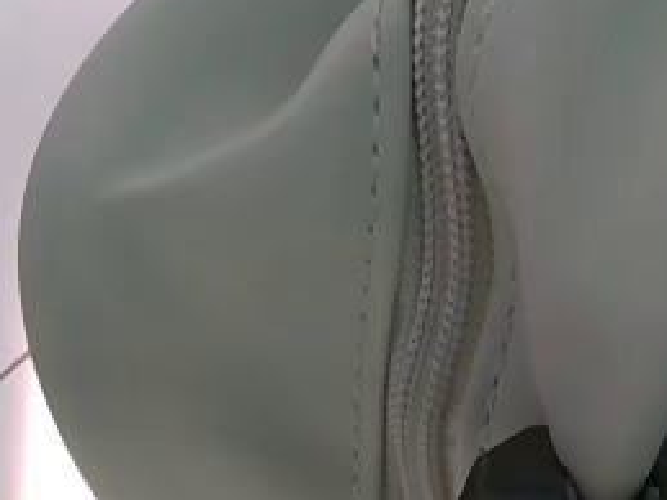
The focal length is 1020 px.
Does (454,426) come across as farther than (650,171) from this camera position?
Yes

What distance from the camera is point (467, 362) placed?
0.101 meters

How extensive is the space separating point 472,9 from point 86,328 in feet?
0.187

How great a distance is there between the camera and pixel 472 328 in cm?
9.9

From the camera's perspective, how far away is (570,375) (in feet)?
0.268

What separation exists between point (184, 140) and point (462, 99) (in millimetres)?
34

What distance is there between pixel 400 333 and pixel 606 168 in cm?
3.2

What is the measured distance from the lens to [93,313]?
0.384ft

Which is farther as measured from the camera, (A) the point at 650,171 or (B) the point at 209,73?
(B) the point at 209,73

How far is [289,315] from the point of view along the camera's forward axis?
108 mm

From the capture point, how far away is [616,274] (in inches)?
3.01

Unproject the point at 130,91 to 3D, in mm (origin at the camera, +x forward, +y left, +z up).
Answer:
(115, 21, 16)

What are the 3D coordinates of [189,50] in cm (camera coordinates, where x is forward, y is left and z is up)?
(11.4, 1.5, 2.1)

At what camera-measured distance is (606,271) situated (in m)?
0.077

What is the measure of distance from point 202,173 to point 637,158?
4.7 cm

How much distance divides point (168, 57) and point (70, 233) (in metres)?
0.021

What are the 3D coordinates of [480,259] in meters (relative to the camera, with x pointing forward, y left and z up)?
(0.095, -0.014, -0.001)

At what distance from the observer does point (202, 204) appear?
0.107m

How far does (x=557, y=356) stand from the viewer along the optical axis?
83 mm

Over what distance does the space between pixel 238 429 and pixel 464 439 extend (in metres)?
0.028
